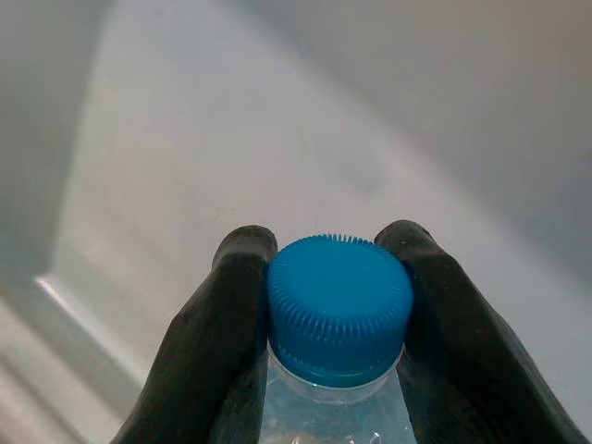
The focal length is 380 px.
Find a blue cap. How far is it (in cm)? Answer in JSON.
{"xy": [339, 291], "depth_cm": 7.0}
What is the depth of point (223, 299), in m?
0.064
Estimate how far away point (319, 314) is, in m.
0.066
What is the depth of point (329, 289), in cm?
7.0
